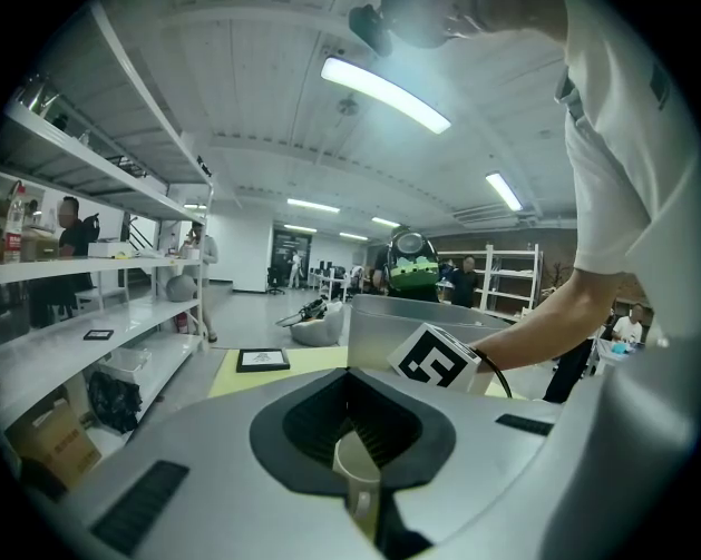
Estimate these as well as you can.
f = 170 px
Depth of pixel (300, 275) from the viewer?
=> 5.86 metres
Depth of pixel (252, 187) from the viewer?
=> 3.61 metres
Depth of pixel (218, 217) from the viewer?
=> 4.38 metres
Depth of pixel (256, 153) from the viewer?
=> 2.09 metres
Depth of pixel (285, 166) from the viewer?
=> 2.77 metres
